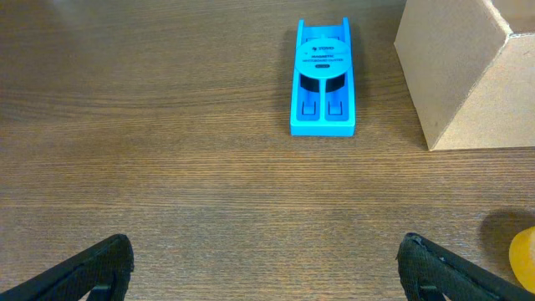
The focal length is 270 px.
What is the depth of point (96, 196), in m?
0.237
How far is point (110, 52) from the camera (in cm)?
34.9
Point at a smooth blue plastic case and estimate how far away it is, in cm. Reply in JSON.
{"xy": [323, 109], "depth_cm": 22.4}
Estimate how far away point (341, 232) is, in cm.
19.2
